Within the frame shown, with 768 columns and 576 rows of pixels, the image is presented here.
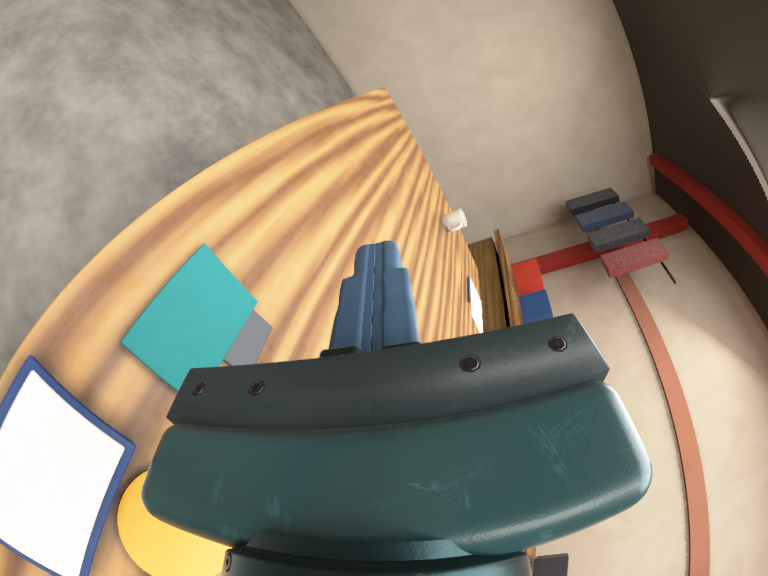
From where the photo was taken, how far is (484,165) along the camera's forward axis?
3015 millimetres

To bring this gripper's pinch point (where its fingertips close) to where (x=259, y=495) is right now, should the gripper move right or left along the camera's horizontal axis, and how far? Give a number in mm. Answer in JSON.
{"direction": "left", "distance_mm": 21}

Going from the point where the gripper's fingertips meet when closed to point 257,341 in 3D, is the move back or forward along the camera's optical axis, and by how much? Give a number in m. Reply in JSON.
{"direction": "forward", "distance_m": 0.108}

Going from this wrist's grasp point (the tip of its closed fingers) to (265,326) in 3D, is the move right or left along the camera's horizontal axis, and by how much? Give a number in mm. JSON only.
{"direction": "left", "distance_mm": 116}

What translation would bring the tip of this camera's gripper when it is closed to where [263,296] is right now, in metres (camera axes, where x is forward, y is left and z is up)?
(0.136, 0.124, -0.024)

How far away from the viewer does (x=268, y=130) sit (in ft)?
4.68

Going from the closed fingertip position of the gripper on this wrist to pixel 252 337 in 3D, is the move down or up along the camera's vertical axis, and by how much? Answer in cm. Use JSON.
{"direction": "down", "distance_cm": 6.2}

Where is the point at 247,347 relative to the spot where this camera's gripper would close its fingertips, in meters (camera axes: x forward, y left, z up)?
(0.096, 0.125, -0.070)

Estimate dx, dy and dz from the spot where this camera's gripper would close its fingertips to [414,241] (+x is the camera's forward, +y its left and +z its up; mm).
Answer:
(578, -79, 102)

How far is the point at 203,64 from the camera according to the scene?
1.03 meters

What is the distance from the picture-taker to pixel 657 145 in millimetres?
2043

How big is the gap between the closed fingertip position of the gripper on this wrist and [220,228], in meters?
0.20

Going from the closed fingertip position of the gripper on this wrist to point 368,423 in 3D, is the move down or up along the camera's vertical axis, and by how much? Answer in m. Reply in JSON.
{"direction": "down", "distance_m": 0.042}

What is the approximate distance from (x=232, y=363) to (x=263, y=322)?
2.22 inches

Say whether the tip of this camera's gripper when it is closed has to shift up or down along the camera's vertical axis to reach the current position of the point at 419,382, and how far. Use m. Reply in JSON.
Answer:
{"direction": "down", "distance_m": 0.034}

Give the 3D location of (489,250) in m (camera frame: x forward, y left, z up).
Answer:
(2.205, -0.836, 0.297)

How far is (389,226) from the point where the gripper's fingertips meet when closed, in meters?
0.48

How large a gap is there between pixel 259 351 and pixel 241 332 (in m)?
0.03

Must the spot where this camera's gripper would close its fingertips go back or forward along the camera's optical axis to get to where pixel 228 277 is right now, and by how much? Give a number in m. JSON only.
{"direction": "forward", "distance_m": 0.095}

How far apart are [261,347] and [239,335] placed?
0.089ft
